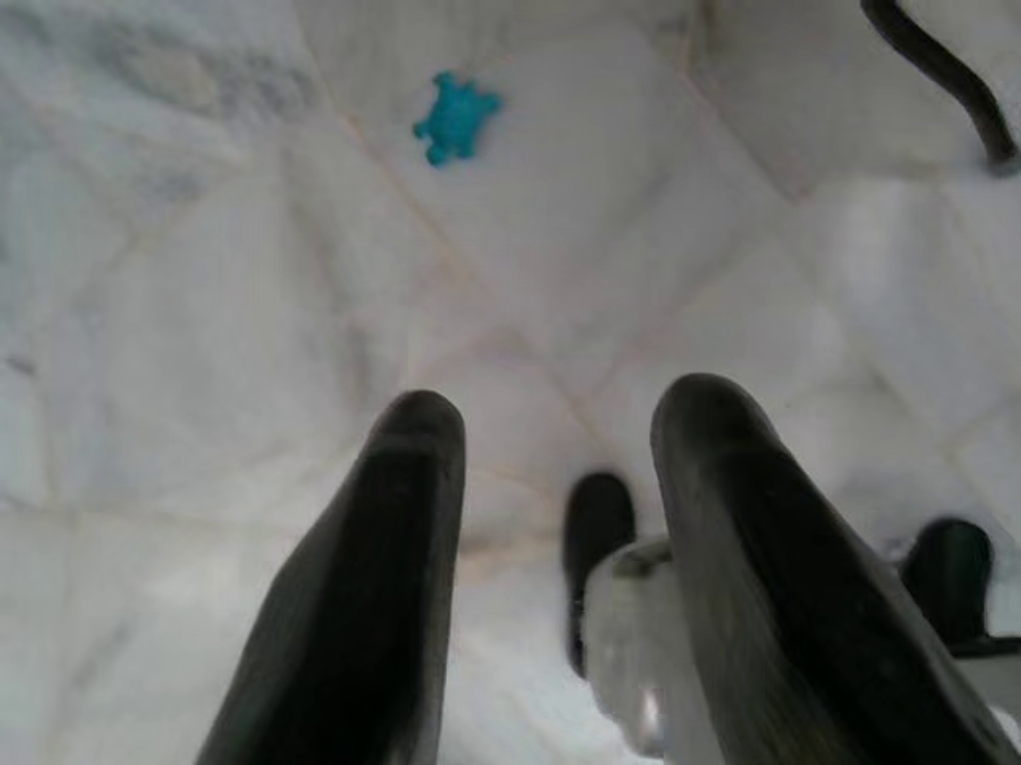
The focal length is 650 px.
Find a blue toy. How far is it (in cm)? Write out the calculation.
Position in the image: (463, 110)
Opposite edges: (428, 159), (473, 82)
Size in the image = sqrt((473 - 428)**2 + (159 - 82)**2) = 89 px
True size ~ 9.1 cm
Distance from the camera = focal length * true size / size in the image = 650 * 9.1 / 89 = 66.5 cm
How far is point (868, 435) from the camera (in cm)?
62.9
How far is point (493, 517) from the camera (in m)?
0.644
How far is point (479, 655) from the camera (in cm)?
64.1
